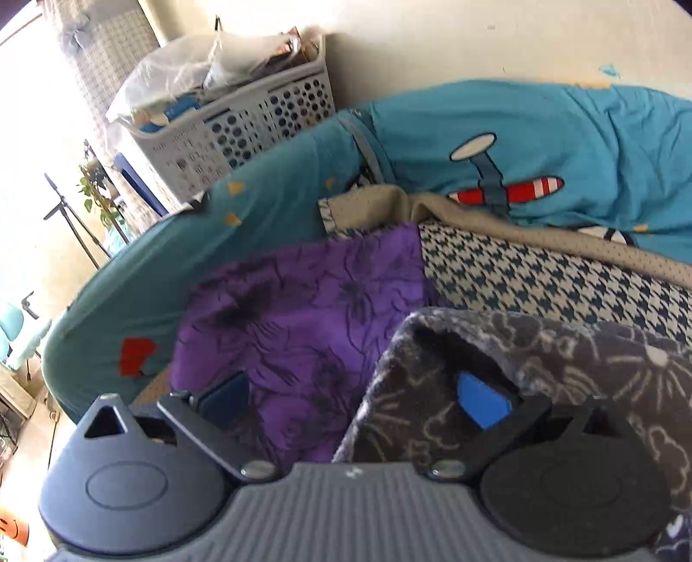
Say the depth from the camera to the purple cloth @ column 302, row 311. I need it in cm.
Close to 27 cm.

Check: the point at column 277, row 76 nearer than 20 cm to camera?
no

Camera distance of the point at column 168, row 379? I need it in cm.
About 33 cm from the camera.

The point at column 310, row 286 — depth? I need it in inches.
It's 12 in away.

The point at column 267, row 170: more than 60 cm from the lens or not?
no

